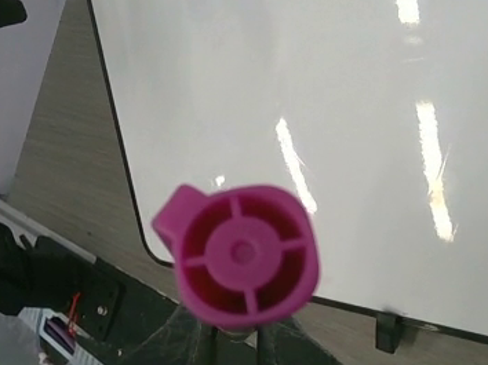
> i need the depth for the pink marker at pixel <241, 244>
7.3 centimetres
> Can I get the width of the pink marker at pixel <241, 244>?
1.9 centimetres
